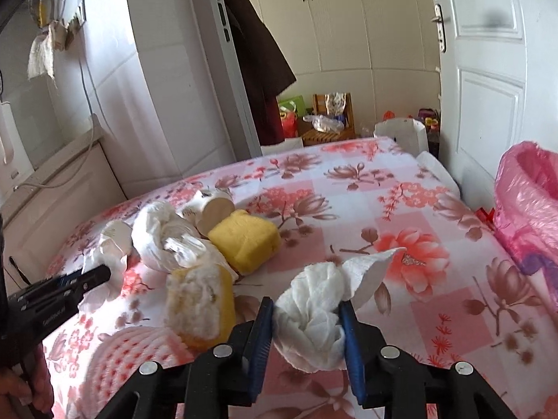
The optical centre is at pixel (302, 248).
How many cm is the yellow sponge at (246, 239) from the camera along each axis? The axes are x right, y down, z forward; give signed x, y, z.
(-5.3, -0.5, 21.9)

Tell me the coordinates of the white tissue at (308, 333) in the camera's frame of reference, where the axes are x right, y down, z forward, in cm.
(0.1, 3.8, 10.1)

